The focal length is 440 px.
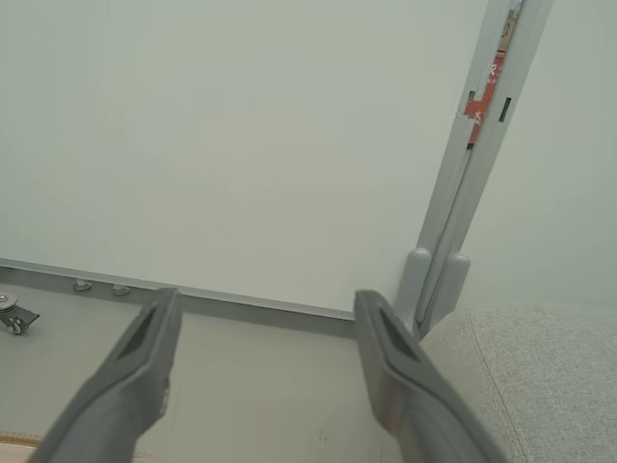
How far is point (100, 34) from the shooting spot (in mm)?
655

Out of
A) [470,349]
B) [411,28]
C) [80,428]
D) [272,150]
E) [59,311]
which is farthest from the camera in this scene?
[59,311]

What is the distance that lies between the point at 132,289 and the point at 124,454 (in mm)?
937

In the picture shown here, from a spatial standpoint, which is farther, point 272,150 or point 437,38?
point 272,150

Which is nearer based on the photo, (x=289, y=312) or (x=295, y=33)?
(x=295, y=33)

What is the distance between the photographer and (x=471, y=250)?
2.589 ft

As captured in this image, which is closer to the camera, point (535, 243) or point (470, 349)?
point (470, 349)

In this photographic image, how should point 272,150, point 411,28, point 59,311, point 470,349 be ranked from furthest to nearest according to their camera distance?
1. point 59,311
2. point 272,150
3. point 411,28
4. point 470,349

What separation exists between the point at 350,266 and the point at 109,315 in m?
0.50

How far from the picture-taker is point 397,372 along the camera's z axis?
83 mm

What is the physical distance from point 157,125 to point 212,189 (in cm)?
14.0

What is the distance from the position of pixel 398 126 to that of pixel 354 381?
442 mm

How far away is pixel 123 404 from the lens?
7.3 cm

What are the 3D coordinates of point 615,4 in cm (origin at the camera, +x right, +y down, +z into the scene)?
(40.4, -29.9, 63.5)

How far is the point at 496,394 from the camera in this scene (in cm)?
35.7

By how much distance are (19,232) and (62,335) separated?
0.23 m

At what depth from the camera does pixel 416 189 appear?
74.9cm

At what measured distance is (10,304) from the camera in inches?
28.18

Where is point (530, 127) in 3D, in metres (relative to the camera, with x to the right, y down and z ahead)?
(0.329, -0.154, 0.704)

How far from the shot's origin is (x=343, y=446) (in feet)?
2.15

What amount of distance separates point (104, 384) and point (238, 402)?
26.68 inches

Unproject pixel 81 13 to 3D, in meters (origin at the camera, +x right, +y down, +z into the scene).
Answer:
(-0.345, -0.334, 0.643)

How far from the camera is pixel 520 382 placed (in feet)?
1.17
